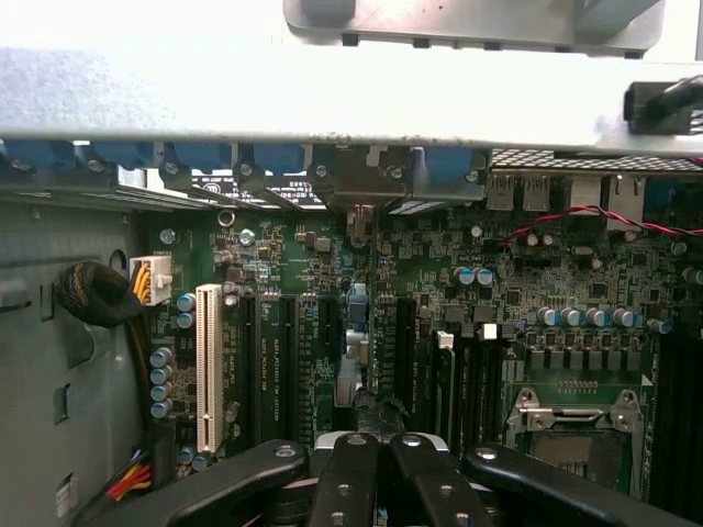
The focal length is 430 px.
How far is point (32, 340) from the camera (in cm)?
15.6
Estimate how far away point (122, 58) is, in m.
0.075
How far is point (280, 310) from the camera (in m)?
0.222
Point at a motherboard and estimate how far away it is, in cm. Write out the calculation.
Position in the image: (501, 329)
Edges: (151, 325), (661, 350)
Size in pixels = √((661 - 151)² + (350 - 325)²) = 511 px
True size ≈ 27.6 cm
Distance = focal length × true size / size in pixels = 430 × 27.6 / 511 = 23.2 cm
